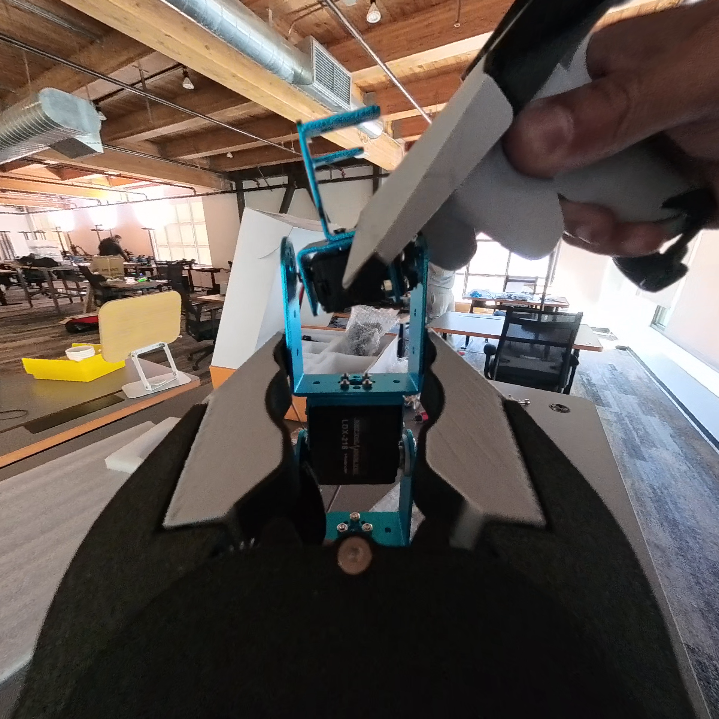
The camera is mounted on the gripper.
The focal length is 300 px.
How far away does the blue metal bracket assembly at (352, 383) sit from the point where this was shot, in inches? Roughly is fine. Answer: 5 inches, roughly.
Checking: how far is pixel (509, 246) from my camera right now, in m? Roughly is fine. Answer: Close to 0.10 metres.
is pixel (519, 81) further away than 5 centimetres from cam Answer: Yes
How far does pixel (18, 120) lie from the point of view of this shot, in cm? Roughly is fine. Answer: The depth is 319 centimetres.
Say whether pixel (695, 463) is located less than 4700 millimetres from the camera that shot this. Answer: Yes
